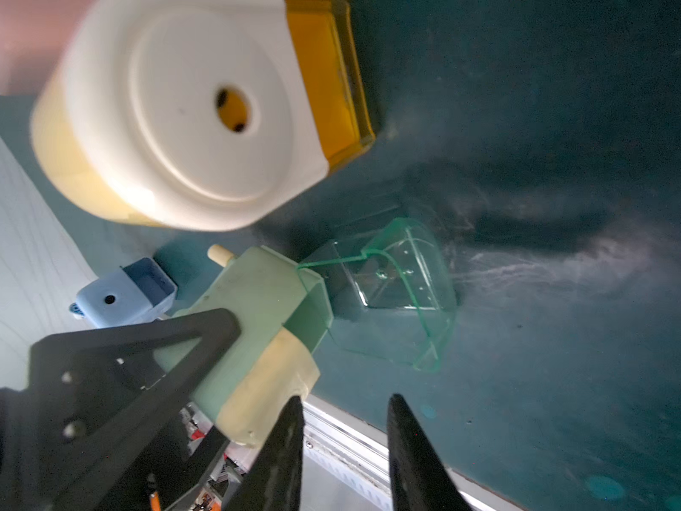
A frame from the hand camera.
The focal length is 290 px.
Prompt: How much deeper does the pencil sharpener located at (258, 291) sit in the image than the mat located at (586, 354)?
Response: 3.9 cm

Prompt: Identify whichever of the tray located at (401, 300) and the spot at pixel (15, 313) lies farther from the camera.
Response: The spot at pixel (15, 313)

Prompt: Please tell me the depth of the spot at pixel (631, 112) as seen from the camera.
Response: 7.5 cm

